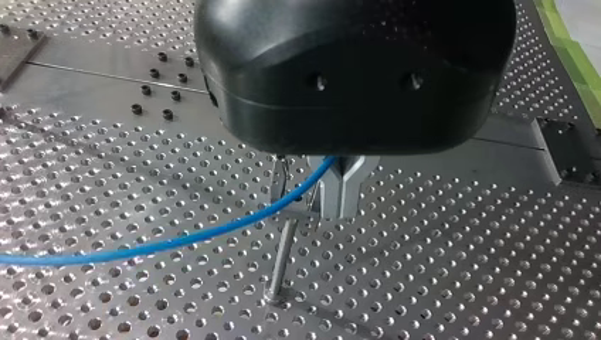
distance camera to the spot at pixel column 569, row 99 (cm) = 57
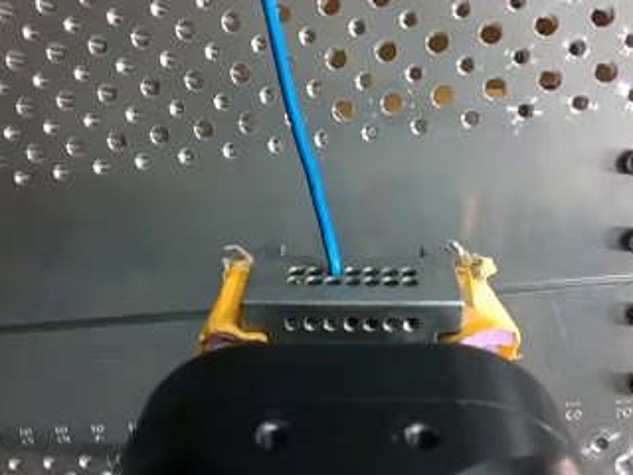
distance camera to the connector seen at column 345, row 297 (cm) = 11
